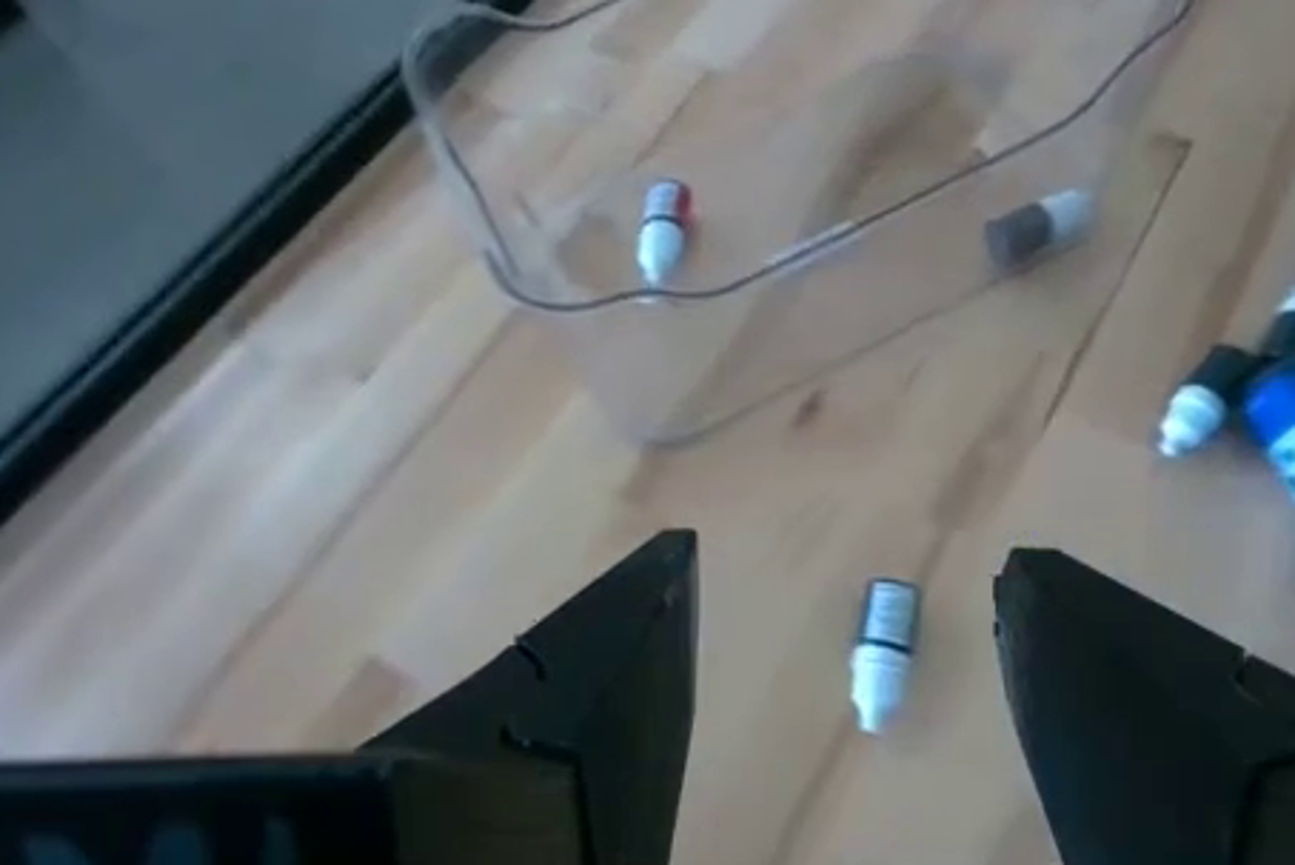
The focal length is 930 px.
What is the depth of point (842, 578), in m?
0.33
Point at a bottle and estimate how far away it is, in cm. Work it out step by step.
Position in the image: (888, 609)
Opposite edges: (866, 732), (897, 581)
Span in the image = sqrt((897 - 866)^2 + (732 - 581)^2) = 154 px
True span: about 4.9 cm
Depth = focal length * true span / span in the image = 930 * 4.9 / 154 = 29.6 cm
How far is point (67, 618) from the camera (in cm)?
36.1
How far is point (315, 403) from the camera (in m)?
0.40
